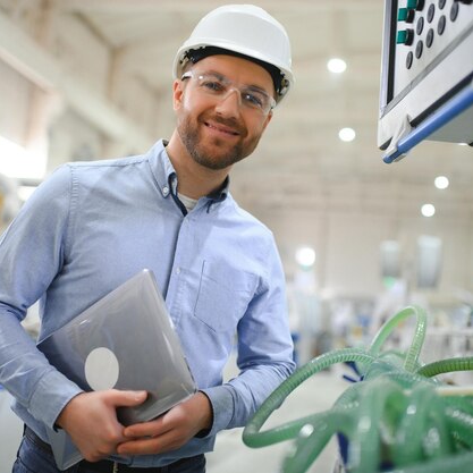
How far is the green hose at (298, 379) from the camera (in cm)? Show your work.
Opposite edges: (250, 448), (351, 348)
True size ~ 22.3 cm
Size in pixels = sqrt((351 - 250)**2 + (448 - 348)**2) = 142 px
Focal length ~ 570 px
Distance from the camera = focal length * true size / size in pixels = 570 * 22.3 / 142 = 89.5 cm
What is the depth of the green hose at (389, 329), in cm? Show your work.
Opposite edges: (426, 312), (403, 365)
True size ~ 9.7 cm
Size in pixels = sqrt((426 - 403)**2 + (365 - 312)**2) = 58 px
Distance from the camera = focal length * true size / size in pixels = 570 * 9.7 / 58 = 95.3 cm
